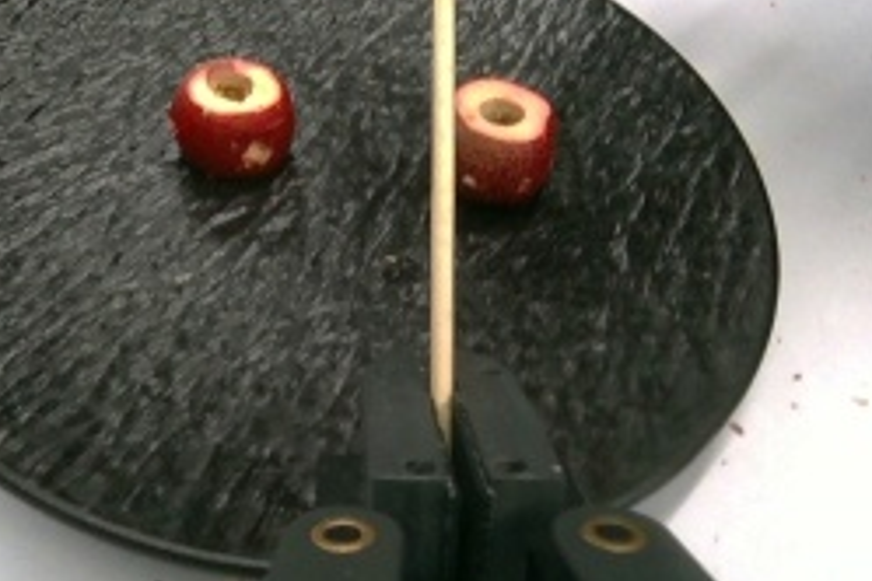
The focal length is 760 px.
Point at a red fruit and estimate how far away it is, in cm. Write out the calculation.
Position in the image: (232, 103)
Edge pixels: (169, 117), (292, 117)
Apparent size = 292 - 169 = 123 px
Real size ~ 2.8 cm
Distance from the camera = focal length * real size / apparent size = 760 * 2.8 / 123 = 17.3 cm
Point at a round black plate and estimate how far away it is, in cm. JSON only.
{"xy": [131, 316], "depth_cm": 15.5}
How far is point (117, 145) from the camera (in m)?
0.184
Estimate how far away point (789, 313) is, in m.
0.190
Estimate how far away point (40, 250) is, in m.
0.160
